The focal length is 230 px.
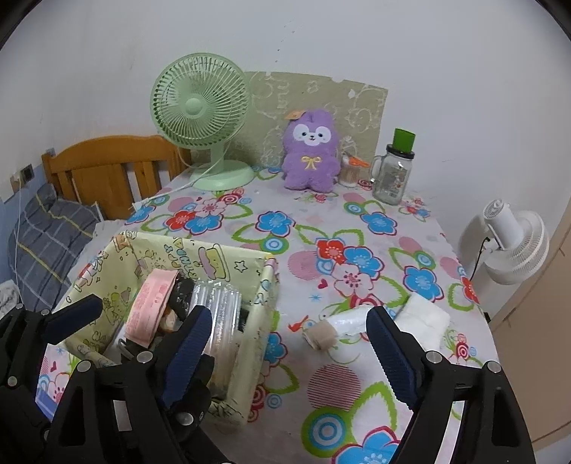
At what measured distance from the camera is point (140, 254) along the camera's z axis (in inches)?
10.11

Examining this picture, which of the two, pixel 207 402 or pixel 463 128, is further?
pixel 463 128

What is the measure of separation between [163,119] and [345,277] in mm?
481

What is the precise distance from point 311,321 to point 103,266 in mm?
265

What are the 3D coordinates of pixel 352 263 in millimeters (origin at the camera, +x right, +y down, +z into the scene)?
(111, 52, 370)

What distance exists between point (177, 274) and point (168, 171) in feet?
1.848

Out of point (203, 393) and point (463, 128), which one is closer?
point (203, 393)

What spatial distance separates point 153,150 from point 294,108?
1.536 feet

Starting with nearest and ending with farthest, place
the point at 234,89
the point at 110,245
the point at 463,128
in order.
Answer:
the point at 110,245 < the point at 234,89 < the point at 463,128

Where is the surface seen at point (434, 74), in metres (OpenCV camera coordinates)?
(0.417, -0.459, 0.446)

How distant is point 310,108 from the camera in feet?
1.911

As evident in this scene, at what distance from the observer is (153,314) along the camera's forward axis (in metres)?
0.205

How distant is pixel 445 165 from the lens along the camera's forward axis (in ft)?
1.964

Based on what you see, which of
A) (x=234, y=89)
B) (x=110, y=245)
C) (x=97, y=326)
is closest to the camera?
(x=97, y=326)

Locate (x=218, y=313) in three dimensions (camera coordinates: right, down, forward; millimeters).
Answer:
(-60, 73, 194)

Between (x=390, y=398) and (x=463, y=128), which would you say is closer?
(x=390, y=398)

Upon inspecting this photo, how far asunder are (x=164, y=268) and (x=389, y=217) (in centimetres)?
46.9

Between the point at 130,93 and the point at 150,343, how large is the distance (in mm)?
808

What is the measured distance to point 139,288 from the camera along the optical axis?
0.265 meters

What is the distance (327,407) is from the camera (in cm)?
18.9

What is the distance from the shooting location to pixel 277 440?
15.7 centimetres

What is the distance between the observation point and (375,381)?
0.211 m

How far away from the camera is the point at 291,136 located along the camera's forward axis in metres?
0.554
